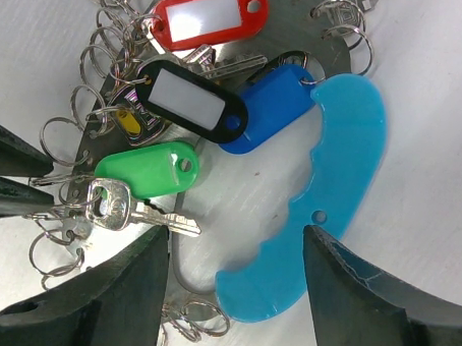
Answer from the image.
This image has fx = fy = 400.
Looking at the picture, what's the actual width of the green tag @ (158,170)? Tell me briefly.
Best guess: 0.022 m.
The green tag @ (158,170) — how long is it? Tell me briefly.
Estimated 0.038 m.
Find the distance between the green tag @ (158,170) and the camera. Answer in a sentence.
The depth is 0.171 m.
